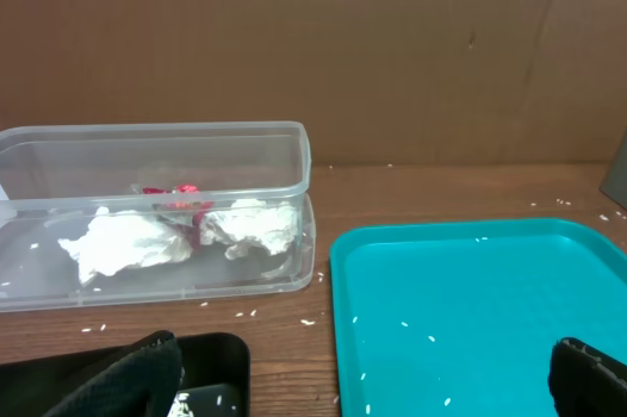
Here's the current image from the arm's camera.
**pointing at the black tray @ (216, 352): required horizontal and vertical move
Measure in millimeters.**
That's 100 mm left and 122 mm down.

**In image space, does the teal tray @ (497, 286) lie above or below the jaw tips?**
The teal tray @ (497, 286) appears above the jaw tips in the shot.

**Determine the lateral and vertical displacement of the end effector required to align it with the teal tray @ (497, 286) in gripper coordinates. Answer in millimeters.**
Move the gripper 125 mm right and 152 mm down.

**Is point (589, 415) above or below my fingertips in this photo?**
Point (589, 415) appears below the fingertips in the photo.

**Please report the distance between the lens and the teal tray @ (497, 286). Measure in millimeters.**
Estimated at 370 mm.

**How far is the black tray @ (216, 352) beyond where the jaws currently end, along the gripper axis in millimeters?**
119 mm forward.

